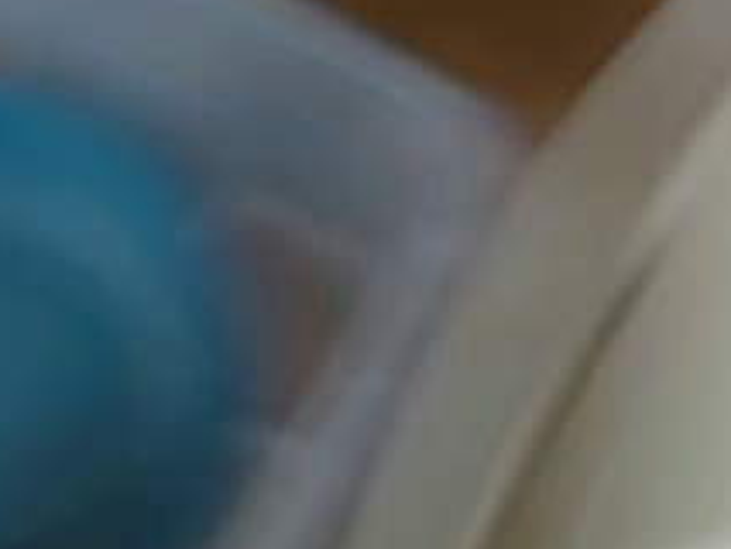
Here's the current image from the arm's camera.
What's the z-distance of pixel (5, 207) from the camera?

approximately 40.3 cm

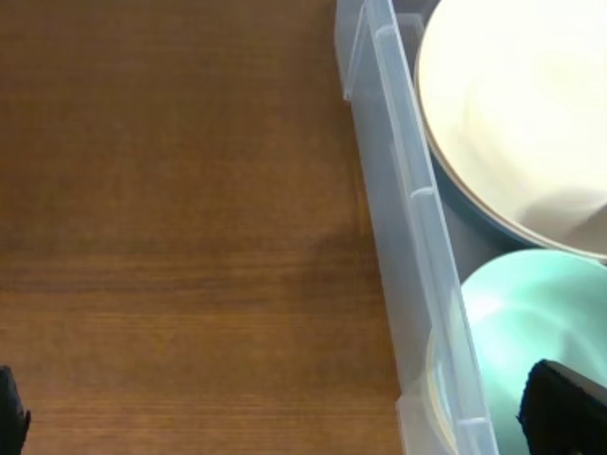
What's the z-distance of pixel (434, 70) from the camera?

approximately 31.5 cm

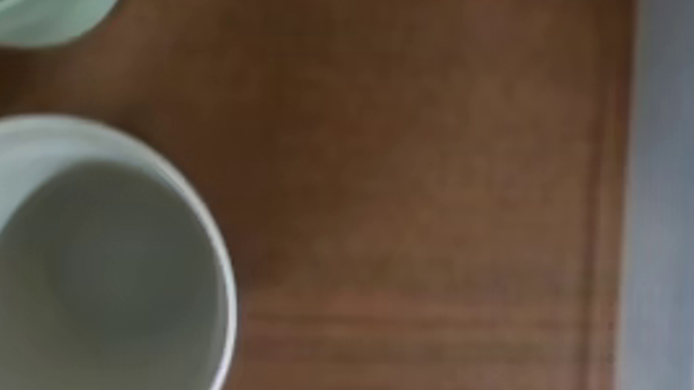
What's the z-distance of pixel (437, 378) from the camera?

approximately 25.8 cm

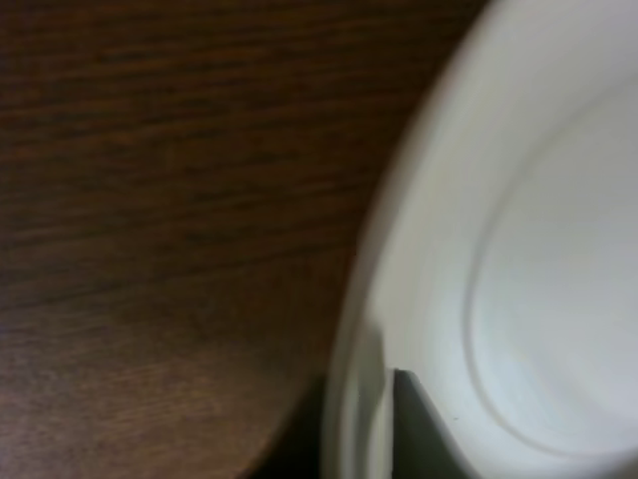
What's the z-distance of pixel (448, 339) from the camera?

approximately 10.6 cm

